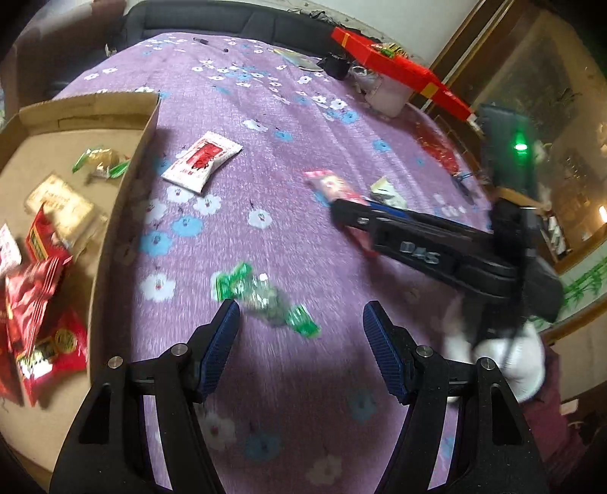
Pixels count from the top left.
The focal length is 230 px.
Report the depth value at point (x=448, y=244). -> About 0.093 meters from the camera.
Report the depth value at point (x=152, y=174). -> About 0.153 meters from the camera.
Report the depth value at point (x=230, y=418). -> About 0.098 meters from the camera.
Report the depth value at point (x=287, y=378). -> About 0.123 meters from the camera.
